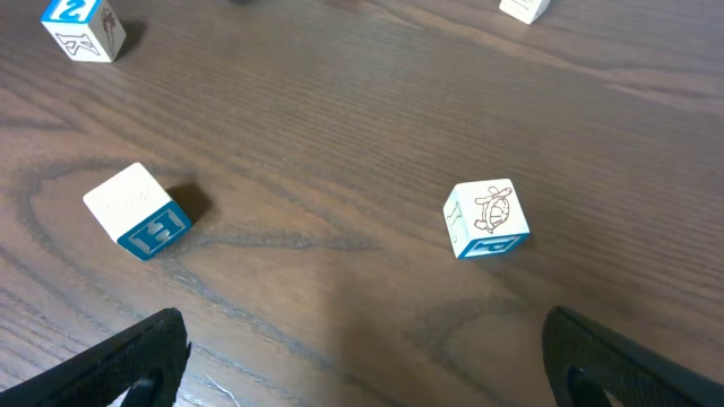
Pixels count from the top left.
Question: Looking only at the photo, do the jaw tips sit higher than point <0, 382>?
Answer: yes

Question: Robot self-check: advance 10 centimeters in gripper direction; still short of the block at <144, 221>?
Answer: no

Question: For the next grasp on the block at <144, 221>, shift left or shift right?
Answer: left

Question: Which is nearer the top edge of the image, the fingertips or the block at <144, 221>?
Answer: the block at <144, 221>

